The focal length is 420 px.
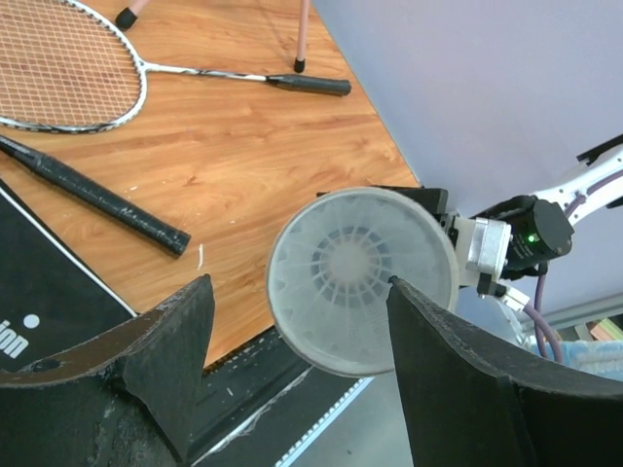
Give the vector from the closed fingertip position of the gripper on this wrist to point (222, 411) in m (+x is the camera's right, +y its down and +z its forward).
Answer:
(-0.087, 0.163, 0.276)

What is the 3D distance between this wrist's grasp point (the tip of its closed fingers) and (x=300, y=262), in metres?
0.009

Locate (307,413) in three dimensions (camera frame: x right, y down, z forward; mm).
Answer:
(-6, 208, 483)

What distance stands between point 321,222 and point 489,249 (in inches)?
8.83

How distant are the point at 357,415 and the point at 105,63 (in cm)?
53.7

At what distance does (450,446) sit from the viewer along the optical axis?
0.09 metres

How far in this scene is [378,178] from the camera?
79.3 cm

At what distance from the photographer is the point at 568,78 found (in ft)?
2.44

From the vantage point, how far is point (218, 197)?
53.7 centimetres

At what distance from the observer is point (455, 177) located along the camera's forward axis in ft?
3.03

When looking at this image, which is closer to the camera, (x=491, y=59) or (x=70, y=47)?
(x=70, y=47)

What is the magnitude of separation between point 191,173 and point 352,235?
0.42m

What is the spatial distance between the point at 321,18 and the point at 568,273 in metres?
0.73

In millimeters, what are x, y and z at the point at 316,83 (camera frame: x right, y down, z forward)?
(9, -270, 759)

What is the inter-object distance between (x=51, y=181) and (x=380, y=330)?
378 millimetres

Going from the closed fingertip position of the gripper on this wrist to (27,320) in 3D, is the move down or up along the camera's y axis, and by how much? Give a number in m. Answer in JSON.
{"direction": "down", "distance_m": 0.051}

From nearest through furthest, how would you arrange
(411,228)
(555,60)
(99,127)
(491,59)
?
(411,228) → (99,127) → (555,60) → (491,59)

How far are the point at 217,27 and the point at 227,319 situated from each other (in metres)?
0.48

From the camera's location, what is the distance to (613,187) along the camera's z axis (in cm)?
51.4

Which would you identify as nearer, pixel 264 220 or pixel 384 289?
pixel 384 289

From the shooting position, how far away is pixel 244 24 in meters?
0.73

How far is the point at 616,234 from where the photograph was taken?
2.495 ft

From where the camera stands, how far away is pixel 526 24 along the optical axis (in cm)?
75.9

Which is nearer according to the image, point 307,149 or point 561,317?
point 307,149

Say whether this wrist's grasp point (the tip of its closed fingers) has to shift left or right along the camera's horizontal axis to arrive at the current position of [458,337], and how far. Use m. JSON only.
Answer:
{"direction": "right", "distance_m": 0.037}

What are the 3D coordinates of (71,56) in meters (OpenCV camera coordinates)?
(-0.280, -0.206, 0.482)

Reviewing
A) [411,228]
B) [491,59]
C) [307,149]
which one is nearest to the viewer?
[411,228]
